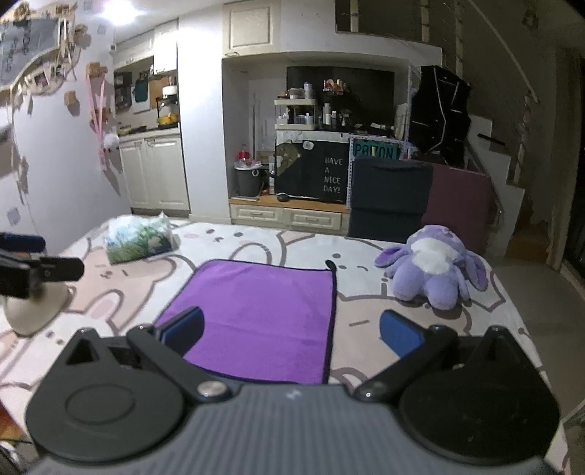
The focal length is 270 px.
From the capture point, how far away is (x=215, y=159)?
2.224m

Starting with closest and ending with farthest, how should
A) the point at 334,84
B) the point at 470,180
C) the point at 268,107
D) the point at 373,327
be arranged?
1. the point at 373,327
2. the point at 470,180
3. the point at 334,84
4. the point at 268,107

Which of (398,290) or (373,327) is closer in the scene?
(373,327)

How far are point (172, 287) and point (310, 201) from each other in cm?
191.7

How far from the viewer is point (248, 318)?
1.467ft

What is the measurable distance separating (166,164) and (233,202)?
2.636 ft

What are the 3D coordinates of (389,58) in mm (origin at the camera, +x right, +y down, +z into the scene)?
(706, -1391, 1555)

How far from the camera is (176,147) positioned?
2.252 m

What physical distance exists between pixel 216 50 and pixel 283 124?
0.875 metres

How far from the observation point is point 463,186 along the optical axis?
5.379 ft

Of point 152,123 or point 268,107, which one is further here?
point 152,123

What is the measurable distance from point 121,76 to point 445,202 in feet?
11.747

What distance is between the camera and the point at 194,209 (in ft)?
8.332

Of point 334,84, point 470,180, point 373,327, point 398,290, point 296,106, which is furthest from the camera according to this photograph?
point 296,106

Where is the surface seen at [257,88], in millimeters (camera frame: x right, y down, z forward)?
(-341, -1519, 2262)

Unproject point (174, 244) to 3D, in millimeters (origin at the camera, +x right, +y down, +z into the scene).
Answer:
(-315, -8, 669)

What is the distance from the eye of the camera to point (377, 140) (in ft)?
6.214

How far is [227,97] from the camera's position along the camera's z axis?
2007 mm

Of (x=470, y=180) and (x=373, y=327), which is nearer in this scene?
(x=373, y=327)

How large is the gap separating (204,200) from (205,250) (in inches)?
77.81

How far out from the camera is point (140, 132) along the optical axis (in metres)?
2.333

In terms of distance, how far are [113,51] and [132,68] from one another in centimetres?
193.1

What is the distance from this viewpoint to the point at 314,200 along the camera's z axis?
2.319 m
